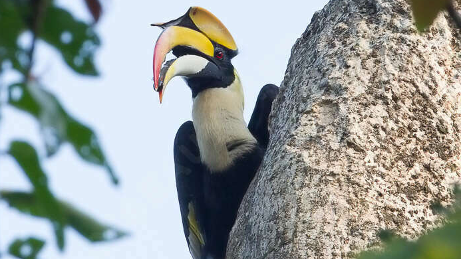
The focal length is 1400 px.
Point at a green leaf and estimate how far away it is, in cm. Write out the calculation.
Location: (68, 216)
Edges: (0, 193), (122, 237)
Apparent size = sqrt((122 - 0)^2 + (237 - 193)^2) = 130 px
Actual size ≈ 16.1 cm
Depth = focal length * actual size / apparent size = 1400 * 16.1 / 130 = 173.4 cm
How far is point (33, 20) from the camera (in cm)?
168.7
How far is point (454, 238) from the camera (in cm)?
147.8
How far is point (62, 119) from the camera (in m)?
1.699
